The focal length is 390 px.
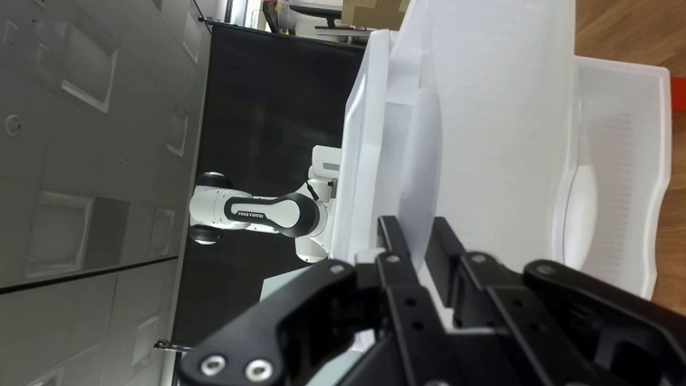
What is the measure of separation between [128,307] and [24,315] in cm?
120.7

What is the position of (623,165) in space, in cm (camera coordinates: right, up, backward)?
(23.4, 2.5, -32.9)

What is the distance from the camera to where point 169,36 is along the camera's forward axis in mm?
3897

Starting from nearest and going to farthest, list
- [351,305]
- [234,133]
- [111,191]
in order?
[351,305] < [234,133] < [111,191]

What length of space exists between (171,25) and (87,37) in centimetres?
126.6

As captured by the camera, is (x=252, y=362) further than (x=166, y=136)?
No

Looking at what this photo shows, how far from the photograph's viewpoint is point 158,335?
428.8 cm

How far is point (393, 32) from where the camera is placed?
335mm

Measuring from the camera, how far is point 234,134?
2.29m

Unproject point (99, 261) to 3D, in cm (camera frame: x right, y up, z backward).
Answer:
(-194.6, -53.5, -315.3)

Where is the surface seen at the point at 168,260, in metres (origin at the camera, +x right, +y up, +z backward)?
(-1.925, -0.721, -4.352)

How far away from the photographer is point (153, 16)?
3584mm

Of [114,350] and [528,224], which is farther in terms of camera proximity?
[114,350]

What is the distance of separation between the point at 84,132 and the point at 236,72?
1372 millimetres

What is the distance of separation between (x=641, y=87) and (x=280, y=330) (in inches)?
15.32

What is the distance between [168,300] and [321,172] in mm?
4157

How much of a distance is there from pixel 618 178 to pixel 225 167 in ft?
7.07

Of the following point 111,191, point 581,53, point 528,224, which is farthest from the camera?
point 111,191

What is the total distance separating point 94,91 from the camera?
291.4 centimetres

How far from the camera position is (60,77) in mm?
2591

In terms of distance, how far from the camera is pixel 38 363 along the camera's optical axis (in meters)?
2.62

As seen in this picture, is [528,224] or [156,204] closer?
[528,224]

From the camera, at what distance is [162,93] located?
3868mm
